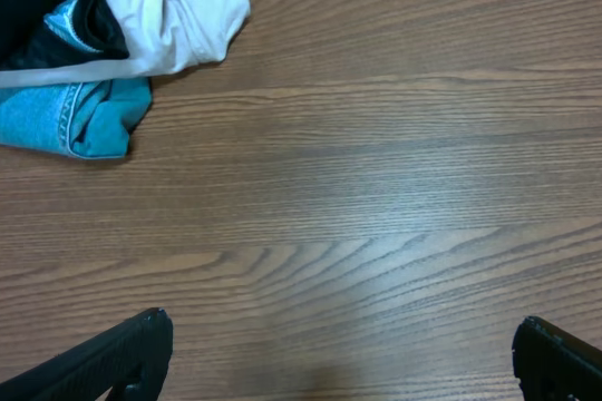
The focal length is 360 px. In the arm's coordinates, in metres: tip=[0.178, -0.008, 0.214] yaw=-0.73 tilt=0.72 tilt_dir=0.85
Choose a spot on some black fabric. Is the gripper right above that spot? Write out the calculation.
Black fabric: at (46, 51)
Going straight down, the gripper lands at: (343, 307)
Error right in the picture: about -0.250 m
Error up in the picture: about 0.202 m
Picture right, in the arm's axes = (cos(yaw), sin(yaw)) = (cos(-0.73), sin(-0.73)) = (0.745, -0.667)
Picture up, in the arm's axes = (-sin(yaw), cos(yaw)) = (0.667, 0.745)
Move = error right * picture right + error up * picture up = -0.250 * (0.745, -0.667) + 0.202 * (0.667, 0.745) = (-0.052, 0.317) m
Goal = tip + move = (0.178, -0.008) + (-0.052, 0.317) = (0.126, 0.309) m
Length of the move = sqrt((-0.052)^2 + 0.317^2) = 0.321 m
Lined up (within 0.02 m)? 0.321 >= 0.02, so no
